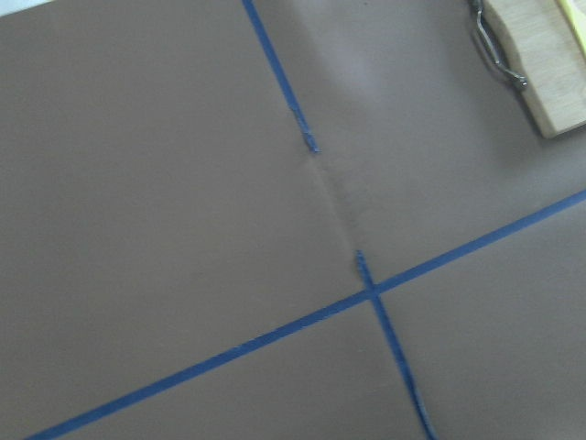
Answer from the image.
spatial distance pixel (29, 181) to pixel (305, 185) (m) ... 0.247
closer one (pixel (539, 192), pixel (132, 274)) ... pixel (132, 274)
pixel (29, 181) range from camera (m) ... 0.375
depth to pixel (526, 218) (m) ... 0.441
depth of pixel (119, 79) (m) ... 0.402
pixel (305, 185) range from camera (m) ... 0.413
distance pixel (539, 192) to pixel (132, 274) (m) ... 0.416
